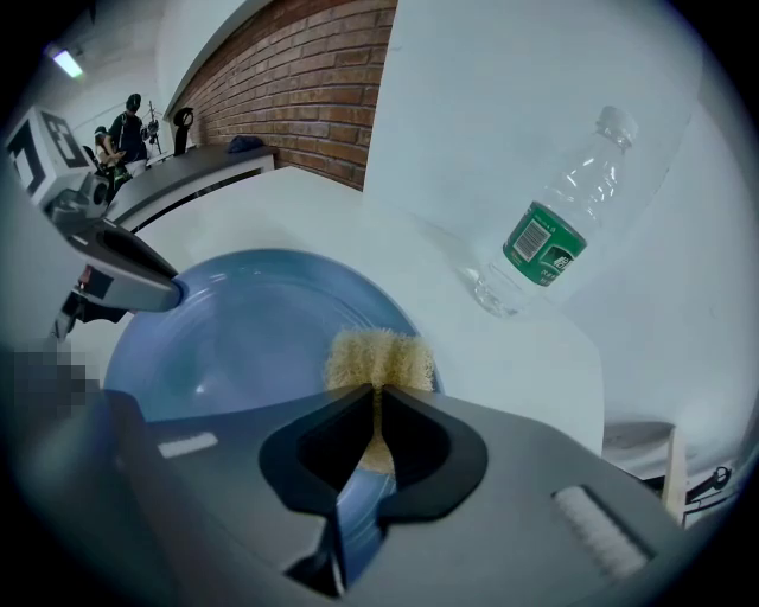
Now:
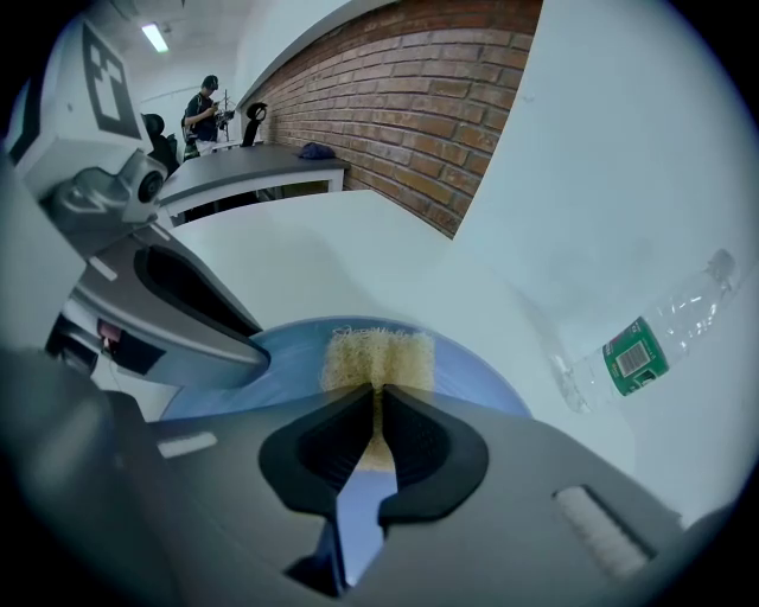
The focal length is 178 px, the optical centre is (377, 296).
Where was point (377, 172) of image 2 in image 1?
[303, 150]
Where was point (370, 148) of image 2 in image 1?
[292, 129]
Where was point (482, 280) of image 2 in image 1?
[386, 217]
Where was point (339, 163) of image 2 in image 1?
[268, 149]
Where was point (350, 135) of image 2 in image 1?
[273, 121]
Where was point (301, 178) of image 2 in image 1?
[235, 171]
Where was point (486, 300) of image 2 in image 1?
[387, 231]
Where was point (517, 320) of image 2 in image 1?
[421, 243]
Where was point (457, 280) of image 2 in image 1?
[358, 220]
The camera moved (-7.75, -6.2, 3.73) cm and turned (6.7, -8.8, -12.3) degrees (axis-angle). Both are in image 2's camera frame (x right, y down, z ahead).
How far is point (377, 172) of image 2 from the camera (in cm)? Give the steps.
Same point in image 1: (303, 150)
Lens distortion: too large to triangulate
Estimated depth ≈ 60.8 cm
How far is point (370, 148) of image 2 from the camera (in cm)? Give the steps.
Same point in image 1: (292, 129)
Lens distortion: too large to triangulate
Estimated depth ≈ 58.1 cm
